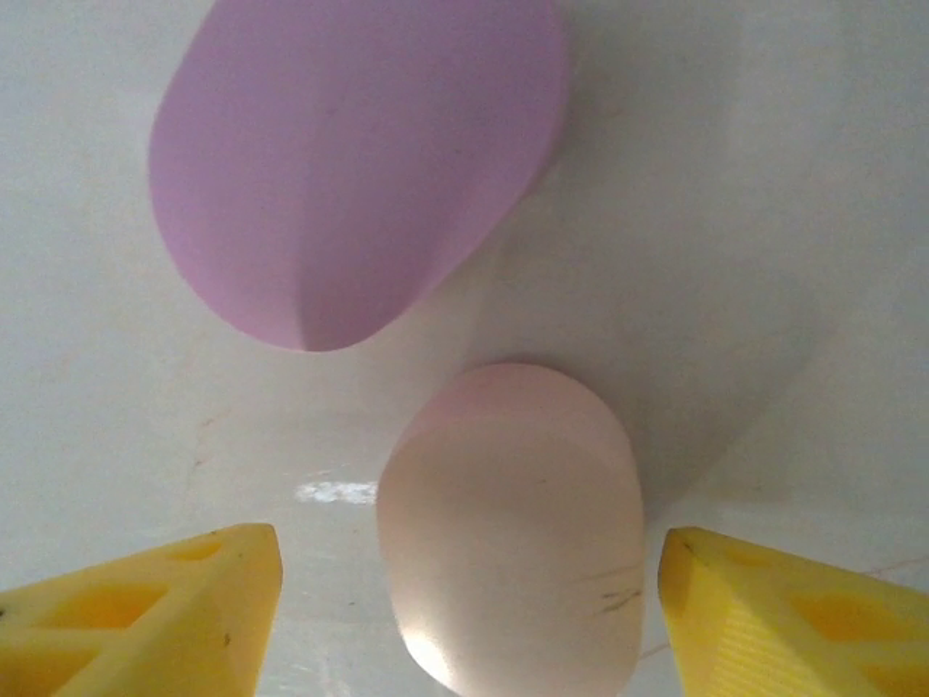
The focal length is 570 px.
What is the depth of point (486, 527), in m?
0.082
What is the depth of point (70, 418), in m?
0.131
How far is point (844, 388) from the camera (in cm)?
8.8
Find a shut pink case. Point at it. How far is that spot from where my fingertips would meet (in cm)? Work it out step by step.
Where the fingertips would meet: pixel (469, 553), depth ≈ 9.4 cm
Shut pink case: pixel (508, 537), depth ≈ 8.1 cm
Ahead = object depth - fingertip depth = 8.1 - 9.4 = -1.3 cm
Right of the fingertips ≈ 0.5 cm
Down from the fingertips ≈ -0.7 cm
Total distance = sqrt(ahead^2 + right^2 + down^2) = sqrt((-1.3)^2 + 0.5^2 + (-0.7)^2) = 1.6 cm
